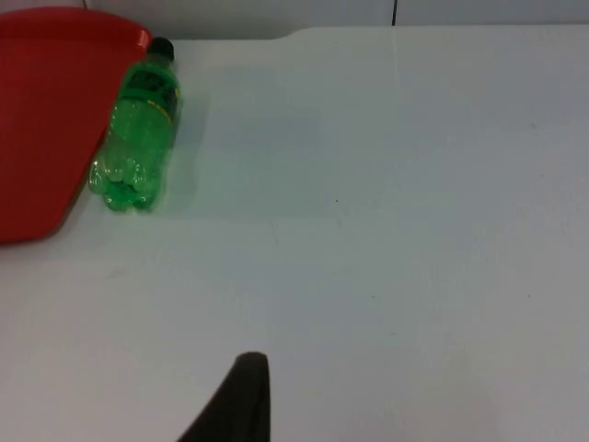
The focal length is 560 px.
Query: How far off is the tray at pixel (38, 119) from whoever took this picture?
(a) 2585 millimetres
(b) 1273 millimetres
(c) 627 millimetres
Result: c
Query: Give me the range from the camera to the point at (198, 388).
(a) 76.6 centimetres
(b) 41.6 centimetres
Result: b
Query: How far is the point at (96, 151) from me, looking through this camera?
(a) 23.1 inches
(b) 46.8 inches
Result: a
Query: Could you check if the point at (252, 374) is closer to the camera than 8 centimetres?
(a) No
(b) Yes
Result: a
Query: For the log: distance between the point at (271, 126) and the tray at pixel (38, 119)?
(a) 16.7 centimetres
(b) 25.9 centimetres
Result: b
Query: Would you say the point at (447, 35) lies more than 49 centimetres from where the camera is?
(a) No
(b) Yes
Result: b
